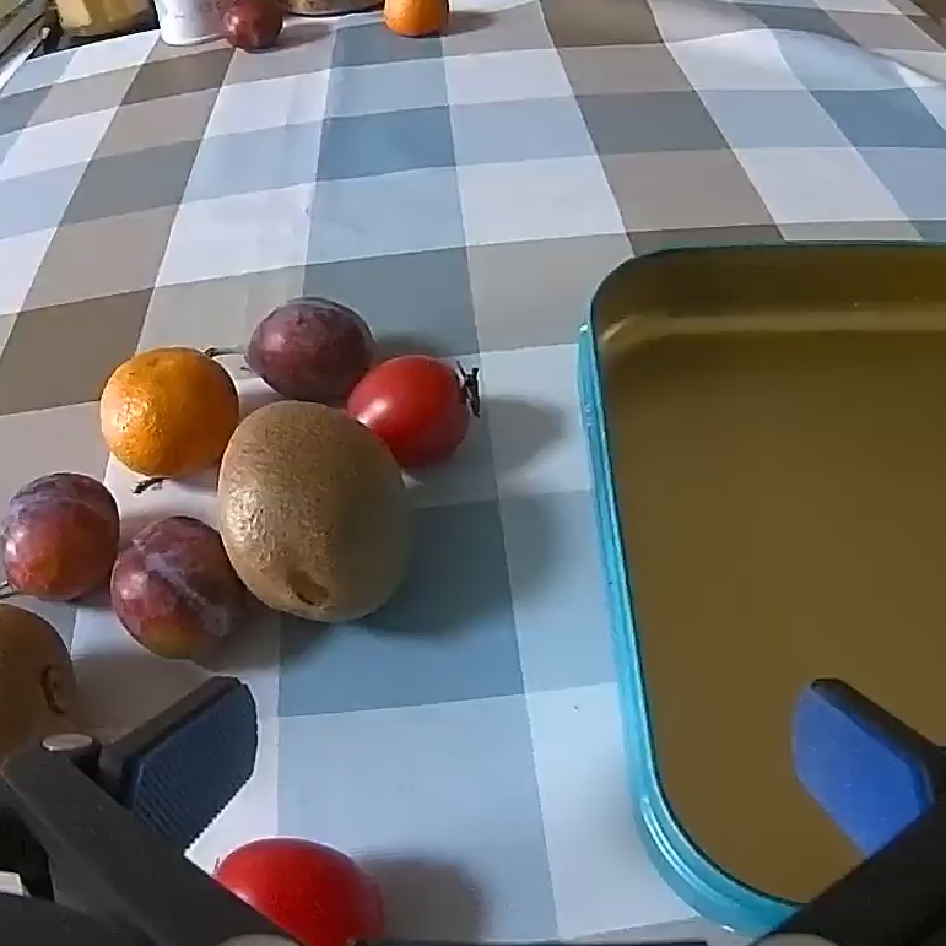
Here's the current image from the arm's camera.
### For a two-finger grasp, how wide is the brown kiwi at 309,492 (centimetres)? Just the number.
4.9

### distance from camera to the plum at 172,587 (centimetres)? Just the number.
21.7

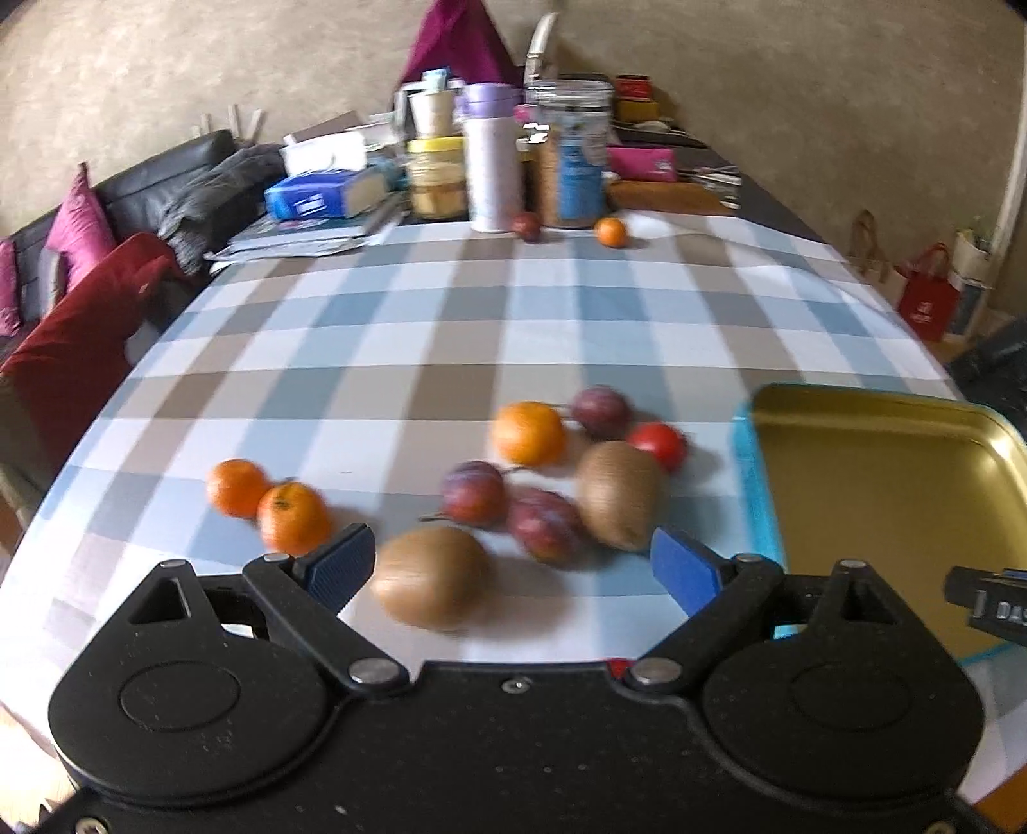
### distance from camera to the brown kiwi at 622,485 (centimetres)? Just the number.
22.8

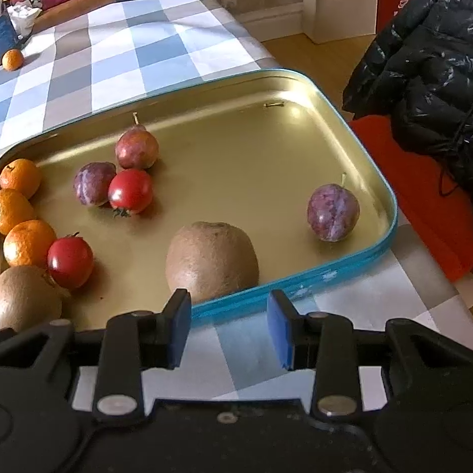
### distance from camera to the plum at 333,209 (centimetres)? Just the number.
23.2

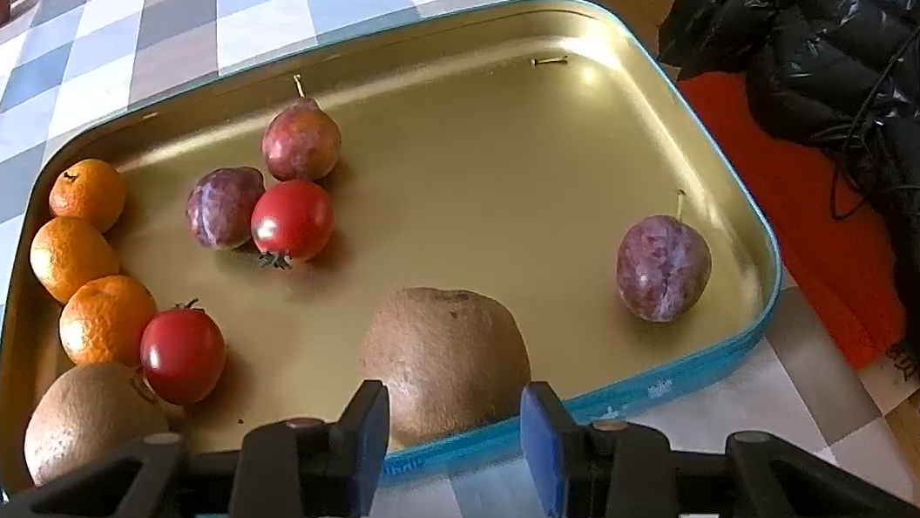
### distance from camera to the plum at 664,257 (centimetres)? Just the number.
21.8

